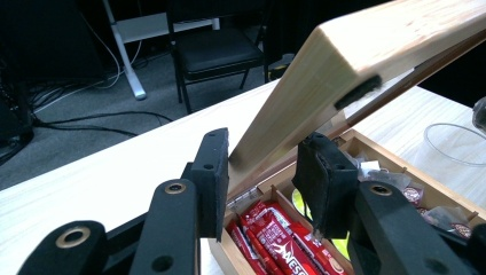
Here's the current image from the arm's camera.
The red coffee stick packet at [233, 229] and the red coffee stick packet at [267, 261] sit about 5 cm from each other.
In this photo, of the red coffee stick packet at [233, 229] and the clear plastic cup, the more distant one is the clear plastic cup.
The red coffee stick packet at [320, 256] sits 21 cm from the camera.
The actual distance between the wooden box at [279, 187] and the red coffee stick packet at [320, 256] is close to 8 cm.
